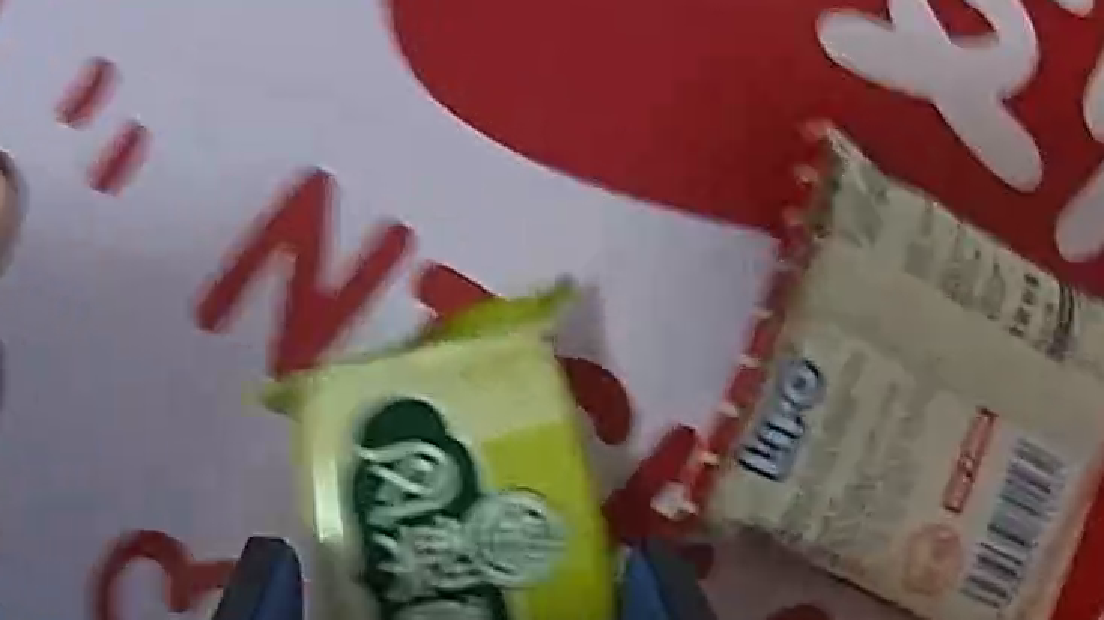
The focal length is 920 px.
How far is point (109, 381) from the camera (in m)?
0.142
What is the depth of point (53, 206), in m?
0.147
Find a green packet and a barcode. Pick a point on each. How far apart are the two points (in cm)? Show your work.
Green packet: pixel (453, 497), depth ≈ 11.9 cm
Barcode: pixel (1029, 491), depth ≈ 12.1 cm
Gap across the image ≈ 8.9 cm
Depth gap = 12.1 − 11.9 = 0.2 cm
Total distance = √(gap across the image² + depth gap²) = √(8.9² + 0.2²) = 8.9 cm
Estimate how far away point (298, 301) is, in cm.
14.3
